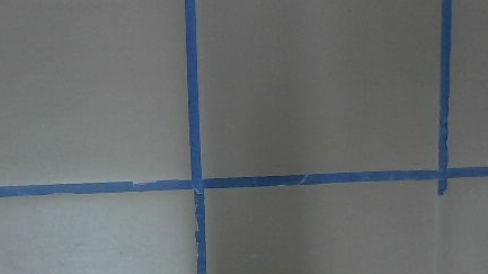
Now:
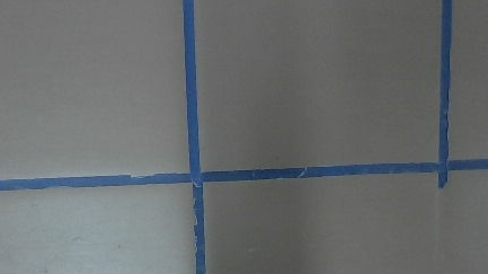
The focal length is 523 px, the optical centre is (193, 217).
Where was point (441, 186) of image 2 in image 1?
[440, 193]
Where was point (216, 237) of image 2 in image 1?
[218, 243]
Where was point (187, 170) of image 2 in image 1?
[189, 177]
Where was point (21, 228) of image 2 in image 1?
[24, 234]
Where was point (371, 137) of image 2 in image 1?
[371, 144]
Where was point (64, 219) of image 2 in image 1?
[67, 225]
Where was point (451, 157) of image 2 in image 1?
[450, 164]
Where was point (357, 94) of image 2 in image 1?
[358, 102]
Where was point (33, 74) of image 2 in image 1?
[36, 82]
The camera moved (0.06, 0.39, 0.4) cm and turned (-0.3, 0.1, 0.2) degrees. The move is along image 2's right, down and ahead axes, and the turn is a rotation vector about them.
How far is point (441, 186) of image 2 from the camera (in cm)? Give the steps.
Same point in image 1: (440, 193)
Lens distortion: small
With the camera's turn undone = (440, 193) rotated by (0.3, -0.1, -0.2) degrees = (439, 189)
Shift in y = 189 − 186 = 3 px, too small to triangulate
Estimated depth ≈ 51.7 cm
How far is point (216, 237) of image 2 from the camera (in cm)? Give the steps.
Same point in image 1: (218, 243)
Lens distortion: small
With the camera's turn undone = (218, 243) rotated by (0.3, -0.1, -0.2) degrees = (217, 240)
Shift in y = 240 − 237 = 3 px, too small to triangulate
Estimated depth ≈ 51.4 cm
